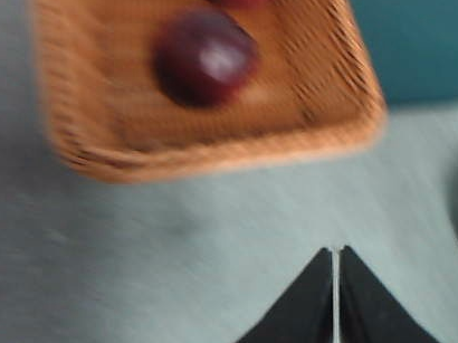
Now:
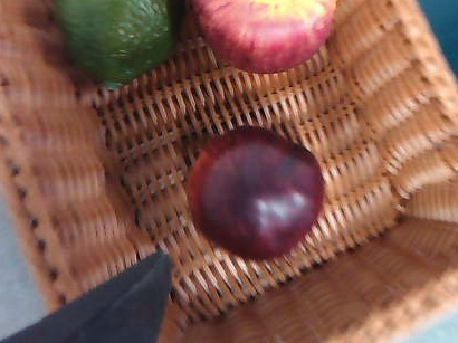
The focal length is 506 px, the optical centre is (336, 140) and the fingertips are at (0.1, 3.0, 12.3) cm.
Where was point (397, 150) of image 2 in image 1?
[309, 79]
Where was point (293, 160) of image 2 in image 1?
[238, 33]
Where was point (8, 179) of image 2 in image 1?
out of view
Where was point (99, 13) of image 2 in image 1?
out of view
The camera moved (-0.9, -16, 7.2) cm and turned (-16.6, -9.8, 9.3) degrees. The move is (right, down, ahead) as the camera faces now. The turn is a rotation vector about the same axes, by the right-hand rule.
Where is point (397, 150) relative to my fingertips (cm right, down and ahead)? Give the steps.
Match in image 1: (309, 79)
Lens distortion: small
Without the rotation = (309, 79) rotated by (16.6, 9.8, -9.3) degrees = (374, -82)
Disparity in y = -82 − 150 = -232 px
Pixels from centre = -82 − 140 = -222 px
Depth = (focal length × move down − pixels from centre × move ahead) / disparity = (506 × (-16) − (-222) × 7.2) / (-232) = (-8096 − (-1598.4)) / (-232) = -6497.6 / (-232) = 28.0 cm
Right of the camera = (x − centre x) × depth / focal length = (397 − 336) × 28.0 / 506 = 3.4 cm
Down from the camera = (y − centre y) × depth / focal length = (150 − 140) × 28.0 / 506 = 0.6 cm
From the fingertips = (right, down, depth) − fingertips = (3.4, 0.6, 28.0) − (0.1, 3.0, 12.3) = (3.3, -2.4, 15.7) cm
Is that point where the fingertips would close? no
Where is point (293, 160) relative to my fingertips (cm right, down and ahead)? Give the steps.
Match in image 1: (238, 33)
Lens distortion: small
Without the rotation = (238, 33) rotated by (16.6, 9.8, -9.3) degrees = (290, -118)
Disparity in y = -118 − 160 = -278 px
Pixels from centre = -118 − 140 = -258 px
Depth = (focal length × move down − pixels from centre × move ahead) / disparity = (506 × (-16) − (-258) × 7.2) / (-278) = (-8096 − (-1857.6)) / (-278) = -6238.4 / (-278) = 22.4 cm
Right of the camera = (x − centre x) × depth / focal length = (293 − 336) × 22.4 / 506 = -1.9 cm
Down from the camera = (y − centre y) × depth / focal length = (160 − 140) × 22.4 / 506 = 0.9 cm
From the fingertips = (right, down, depth) − fingertips = (-1.9, 0.9, 22.4) − (0.1, 3.0, 12.3) = (-2.0, -2.1, 10.1) cm
Is that point where the fingertips would close? no
